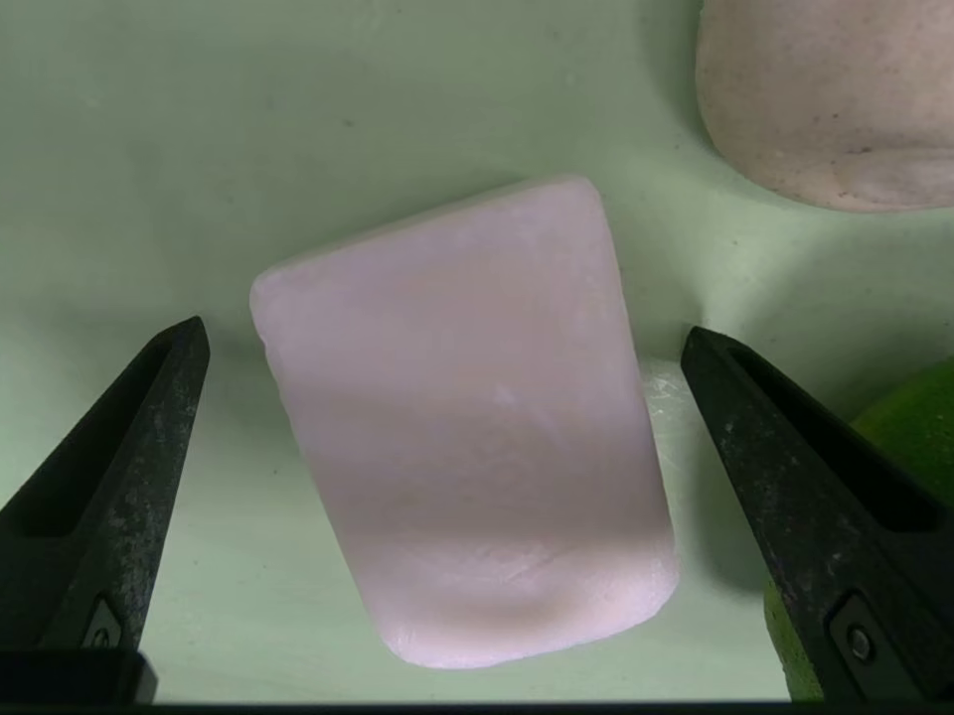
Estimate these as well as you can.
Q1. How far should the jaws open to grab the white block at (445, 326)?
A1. I'd say 0.057 metres.

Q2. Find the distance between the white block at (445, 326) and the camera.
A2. Around 0.102 metres.

